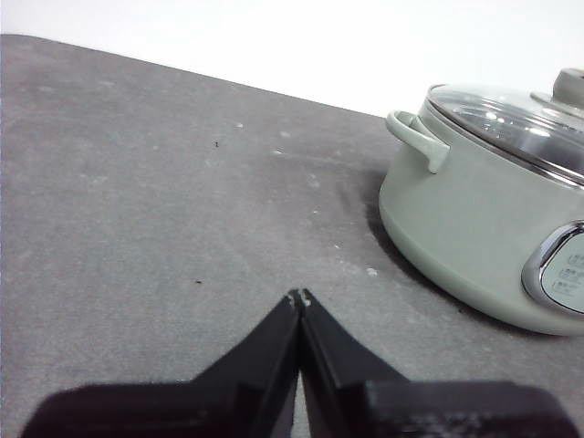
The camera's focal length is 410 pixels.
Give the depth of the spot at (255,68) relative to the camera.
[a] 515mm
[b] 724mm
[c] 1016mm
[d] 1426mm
[b] 724mm
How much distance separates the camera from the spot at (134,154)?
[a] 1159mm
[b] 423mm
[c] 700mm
[b] 423mm
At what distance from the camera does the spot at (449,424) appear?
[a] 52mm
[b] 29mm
[a] 52mm
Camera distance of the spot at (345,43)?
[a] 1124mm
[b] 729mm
[b] 729mm
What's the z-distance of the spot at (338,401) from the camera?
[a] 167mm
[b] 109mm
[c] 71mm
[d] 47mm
[c] 71mm
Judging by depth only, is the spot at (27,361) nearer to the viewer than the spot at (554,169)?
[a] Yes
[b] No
[a] Yes
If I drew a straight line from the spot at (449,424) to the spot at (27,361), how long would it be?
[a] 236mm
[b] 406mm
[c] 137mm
[a] 236mm
